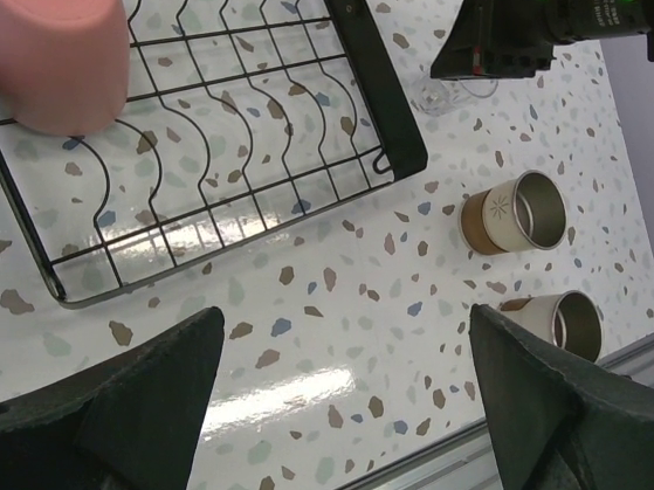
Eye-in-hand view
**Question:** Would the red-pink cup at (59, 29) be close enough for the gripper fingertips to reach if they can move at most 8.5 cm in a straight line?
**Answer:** No.

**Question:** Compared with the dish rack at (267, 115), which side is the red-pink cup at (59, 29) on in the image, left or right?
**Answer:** Left.

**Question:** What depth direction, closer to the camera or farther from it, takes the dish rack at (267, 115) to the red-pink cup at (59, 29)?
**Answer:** Closer.

